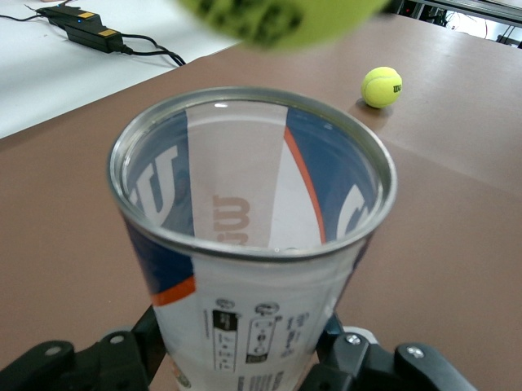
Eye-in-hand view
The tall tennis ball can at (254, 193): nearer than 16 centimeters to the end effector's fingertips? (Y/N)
Y
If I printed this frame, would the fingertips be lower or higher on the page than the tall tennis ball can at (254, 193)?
lower
